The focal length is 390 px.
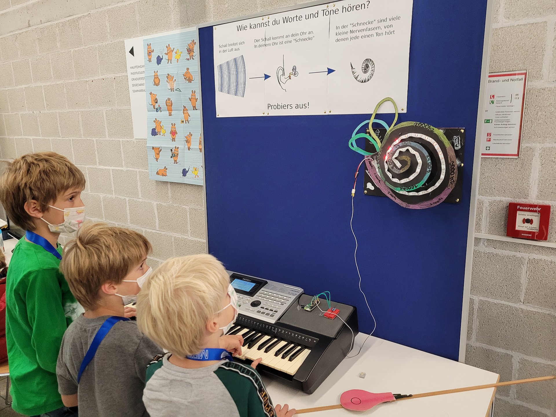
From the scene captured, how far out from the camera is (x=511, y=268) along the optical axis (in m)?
1.42

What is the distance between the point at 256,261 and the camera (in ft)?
5.51

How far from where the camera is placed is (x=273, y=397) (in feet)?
3.66

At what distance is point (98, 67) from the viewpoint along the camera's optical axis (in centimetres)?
242

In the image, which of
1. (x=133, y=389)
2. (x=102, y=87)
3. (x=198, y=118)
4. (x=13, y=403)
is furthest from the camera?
(x=102, y=87)

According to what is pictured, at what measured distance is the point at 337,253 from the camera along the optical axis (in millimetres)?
1437

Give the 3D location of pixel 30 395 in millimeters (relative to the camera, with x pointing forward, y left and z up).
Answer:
(1293, 826, -625)

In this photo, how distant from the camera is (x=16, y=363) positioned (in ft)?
4.39

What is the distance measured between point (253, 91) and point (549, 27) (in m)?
1.01

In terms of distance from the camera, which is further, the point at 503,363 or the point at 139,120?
the point at 139,120

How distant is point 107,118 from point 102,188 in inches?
18.9

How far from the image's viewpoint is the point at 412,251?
1.28m

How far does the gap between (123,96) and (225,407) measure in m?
2.02

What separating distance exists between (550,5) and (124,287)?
5.15 ft

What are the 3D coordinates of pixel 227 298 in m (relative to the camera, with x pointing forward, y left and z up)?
(0.97, 0.13, -0.23)

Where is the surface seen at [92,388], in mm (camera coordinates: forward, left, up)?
(1095, 523, -509)

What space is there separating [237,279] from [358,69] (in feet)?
2.97

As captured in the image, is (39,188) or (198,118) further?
(198,118)

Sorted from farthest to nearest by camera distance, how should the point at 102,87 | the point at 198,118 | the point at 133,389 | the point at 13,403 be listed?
the point at 102,87, the point at 198,118, the point at 13,403, the point at 133,389

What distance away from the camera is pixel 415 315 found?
1.30m

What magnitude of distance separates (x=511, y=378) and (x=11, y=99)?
3771 mm

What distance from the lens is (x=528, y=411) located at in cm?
149

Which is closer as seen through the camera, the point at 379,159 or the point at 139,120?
the point at 379,159
